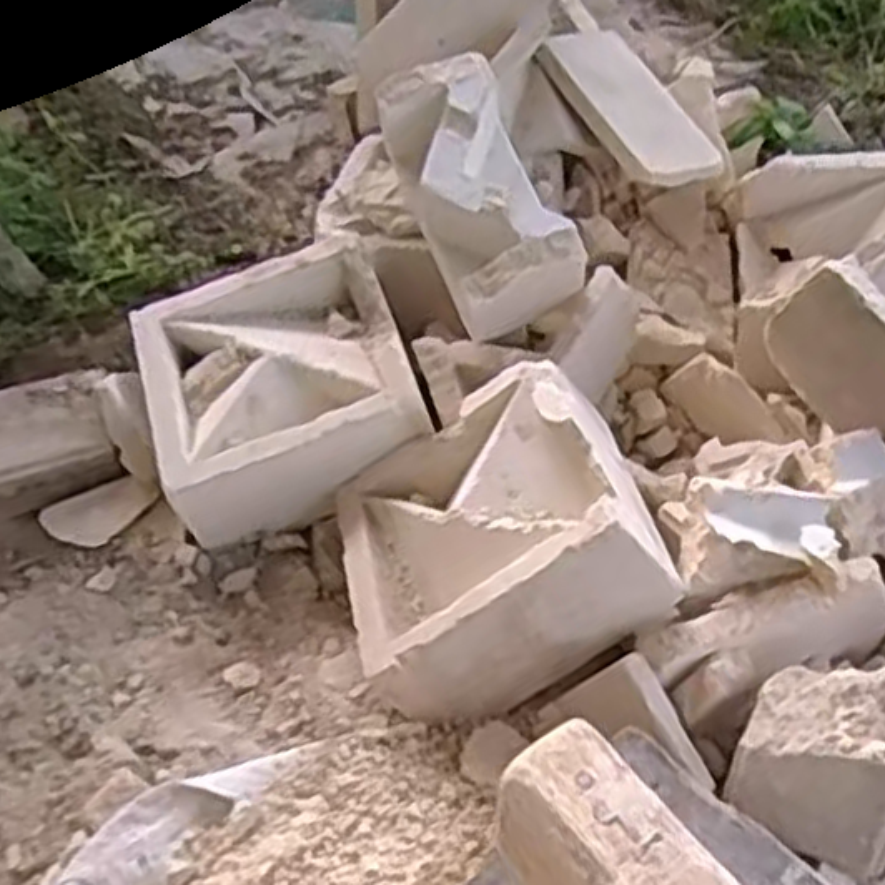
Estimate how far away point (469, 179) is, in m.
0.889
